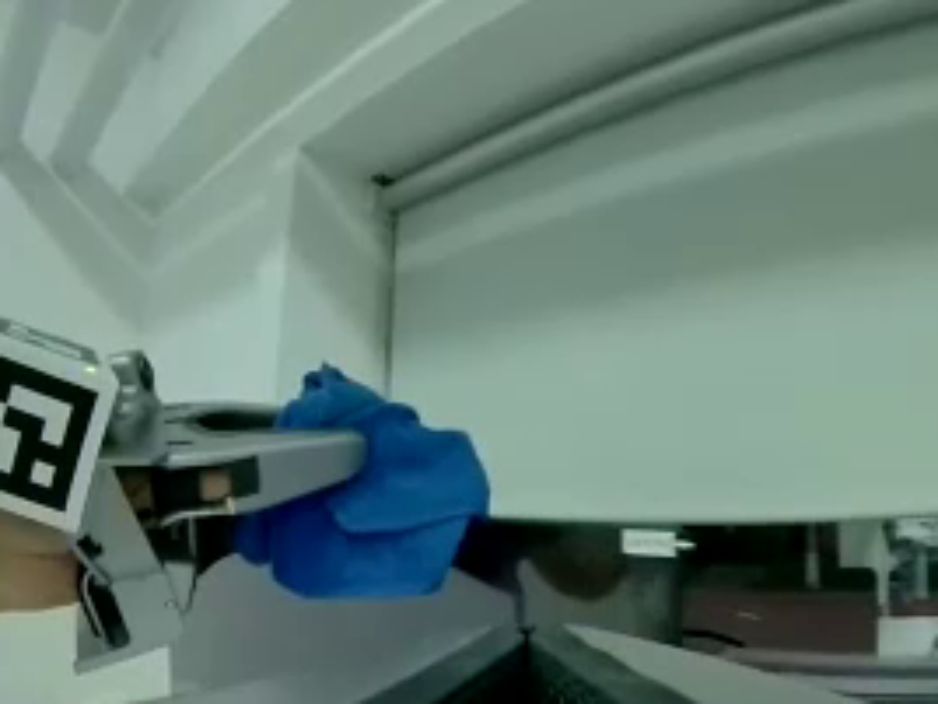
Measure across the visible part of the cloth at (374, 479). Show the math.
Actual size ≈ 11.7 cm
Edges: (316, 597), (411, 406)
Size in pixels = √((411 − 316)² + (597 − 406)²) = 213 px
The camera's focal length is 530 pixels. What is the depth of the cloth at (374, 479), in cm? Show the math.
Distance from the camera = focal length × actual size ÷ size in pixels = 530 × 11.7 ÷ 213 = 29.1 cm
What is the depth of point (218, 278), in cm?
105.0
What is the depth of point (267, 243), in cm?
88.3
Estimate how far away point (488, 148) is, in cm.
83.8
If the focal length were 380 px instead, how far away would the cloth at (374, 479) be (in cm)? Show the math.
Distance from the camera = focal length × actual size ÷ size in pixels = 380 × 11.7 ÷ 213 = 20.9 cm
